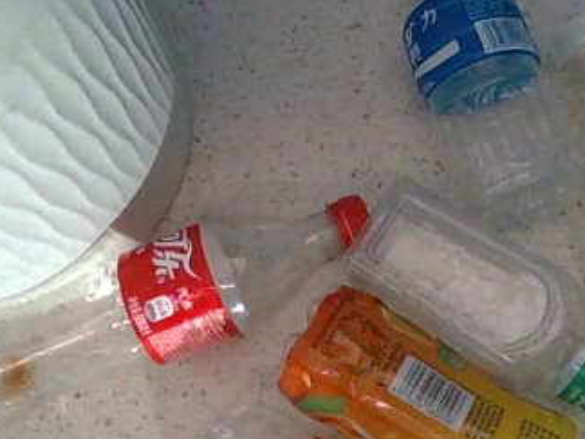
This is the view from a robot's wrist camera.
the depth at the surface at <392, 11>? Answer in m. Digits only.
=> 0.430
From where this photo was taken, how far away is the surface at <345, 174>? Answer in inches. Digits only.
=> 16.0
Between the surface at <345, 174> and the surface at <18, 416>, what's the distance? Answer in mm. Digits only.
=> 228
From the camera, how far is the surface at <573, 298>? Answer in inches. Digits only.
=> 12.6
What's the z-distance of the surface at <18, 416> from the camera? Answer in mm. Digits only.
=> 397
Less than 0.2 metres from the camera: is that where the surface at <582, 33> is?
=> No
